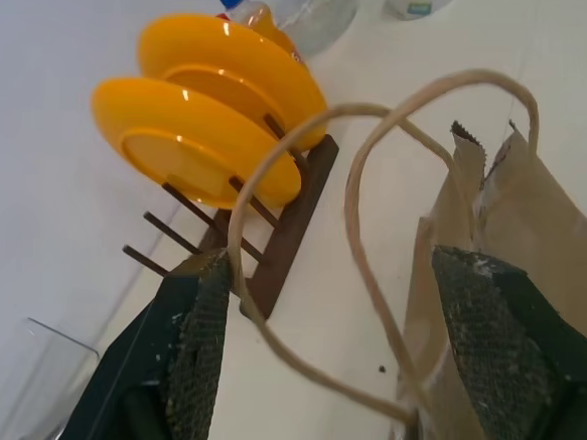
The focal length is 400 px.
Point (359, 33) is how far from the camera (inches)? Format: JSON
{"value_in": 21.9}
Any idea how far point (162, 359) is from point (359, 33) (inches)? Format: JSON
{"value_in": 22.9}
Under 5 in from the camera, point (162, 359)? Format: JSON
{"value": true}
